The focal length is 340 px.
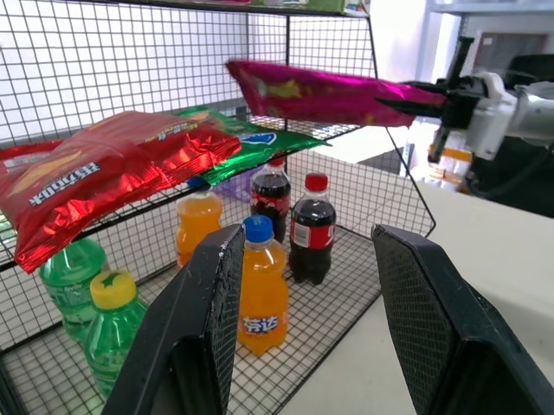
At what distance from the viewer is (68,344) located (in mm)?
376

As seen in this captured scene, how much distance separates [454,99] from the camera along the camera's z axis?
326mm

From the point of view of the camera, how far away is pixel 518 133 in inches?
13.17

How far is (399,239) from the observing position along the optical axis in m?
0.085

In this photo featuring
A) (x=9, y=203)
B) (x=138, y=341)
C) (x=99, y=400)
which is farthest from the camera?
(x=99, y=400)

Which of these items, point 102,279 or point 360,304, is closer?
point 102,279

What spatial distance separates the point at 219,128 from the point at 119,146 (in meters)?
0.114

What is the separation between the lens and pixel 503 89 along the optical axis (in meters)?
0.315

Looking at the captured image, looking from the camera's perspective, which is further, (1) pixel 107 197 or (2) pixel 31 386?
(2) pixel 31 386

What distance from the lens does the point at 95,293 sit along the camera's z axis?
0.243 m

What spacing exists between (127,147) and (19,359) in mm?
299

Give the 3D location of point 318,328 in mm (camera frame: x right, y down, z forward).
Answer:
(48, 141, 403)

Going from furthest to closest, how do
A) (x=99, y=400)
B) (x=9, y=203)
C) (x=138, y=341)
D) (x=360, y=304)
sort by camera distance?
(x=360, y=304) > (x=99, y=400) > (x=9, y=203) > (x=138, y=341)

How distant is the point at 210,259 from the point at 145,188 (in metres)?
0.157

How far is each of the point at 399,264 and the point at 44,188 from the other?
0.650 ft

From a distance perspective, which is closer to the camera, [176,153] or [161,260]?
[176,153]

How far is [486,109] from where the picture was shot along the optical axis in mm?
317

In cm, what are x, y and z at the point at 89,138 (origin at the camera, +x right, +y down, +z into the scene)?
(-14.4, -5.4, 26.0)

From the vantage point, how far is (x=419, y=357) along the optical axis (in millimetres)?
71

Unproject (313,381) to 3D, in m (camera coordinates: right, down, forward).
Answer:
(0.037, 0.174, 0.341)

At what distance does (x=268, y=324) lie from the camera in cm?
35.5

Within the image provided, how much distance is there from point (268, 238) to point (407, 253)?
252 mm
